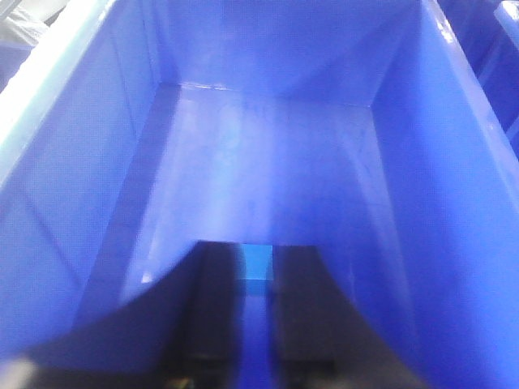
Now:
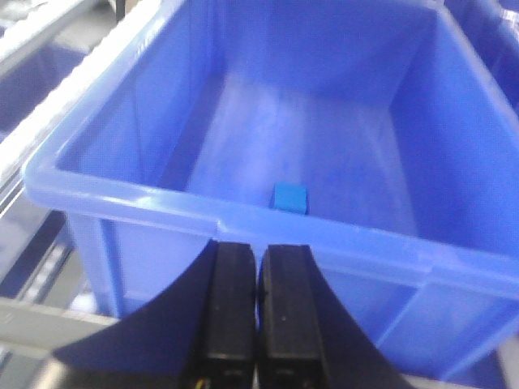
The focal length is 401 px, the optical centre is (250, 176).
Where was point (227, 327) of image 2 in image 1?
on the gripper
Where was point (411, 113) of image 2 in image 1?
[395, 122]
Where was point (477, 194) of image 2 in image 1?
[476, 263]
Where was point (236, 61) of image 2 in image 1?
[190, 68]
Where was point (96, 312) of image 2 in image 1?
out of view
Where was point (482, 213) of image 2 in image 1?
[484, 291]
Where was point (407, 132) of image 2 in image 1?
[391, 145]
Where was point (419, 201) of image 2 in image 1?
[408, 239]
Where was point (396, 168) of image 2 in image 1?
[381, 189]
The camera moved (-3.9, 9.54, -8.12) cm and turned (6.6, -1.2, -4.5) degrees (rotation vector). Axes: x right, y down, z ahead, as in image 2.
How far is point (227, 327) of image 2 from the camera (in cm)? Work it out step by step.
In image 1: it moves with the camera, so can't triangulate
Estimated depth ≈ 8.1 cm
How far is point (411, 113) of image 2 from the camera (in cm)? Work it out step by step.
In image 1: (395, 122)
Lens distortion: small
Corrected for the turn = (395, 122) rotated by (-6.6, 1.2, 4.5) degrees = (405, 180)
Parallax in y = 180 - 113 = 67 px
Pixels from centre = 180 - 176 = 4 px
Depth = (focal length · move down - pixels from centre · move ahead) / parallax = (401 · 9.54 - 4 · (-8.12)) / 67 = (3825.54 - (-32.48)) / 67 = 3858.02 / 67 = 57.6 cm
